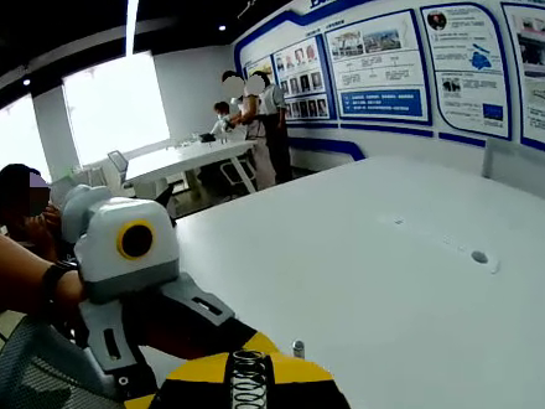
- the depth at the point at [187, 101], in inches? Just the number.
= 166.5
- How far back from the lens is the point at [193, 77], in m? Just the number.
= 4.181
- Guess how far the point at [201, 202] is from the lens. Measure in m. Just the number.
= 3.159
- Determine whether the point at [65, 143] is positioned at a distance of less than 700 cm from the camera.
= Yep.
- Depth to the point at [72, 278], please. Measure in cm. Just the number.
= 17.2
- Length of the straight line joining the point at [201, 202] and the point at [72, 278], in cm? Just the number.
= 307.1
